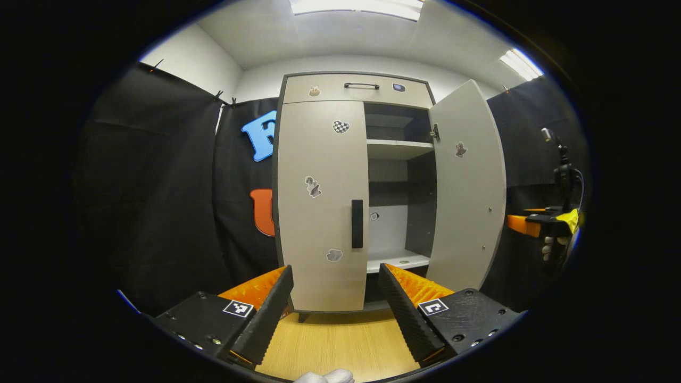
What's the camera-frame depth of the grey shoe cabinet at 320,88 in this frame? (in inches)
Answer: Approximately 12.1 in.
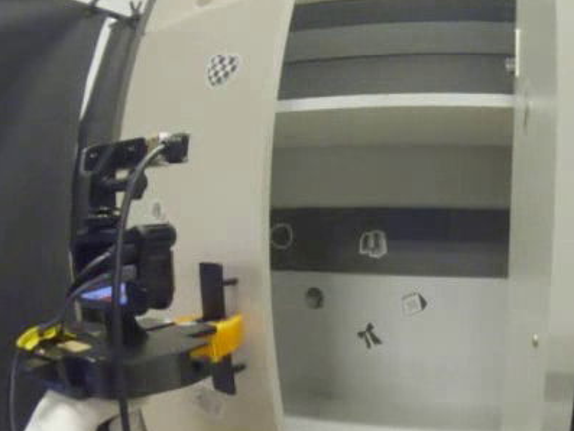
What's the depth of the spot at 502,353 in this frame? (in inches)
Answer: Approximately 29.7 in.
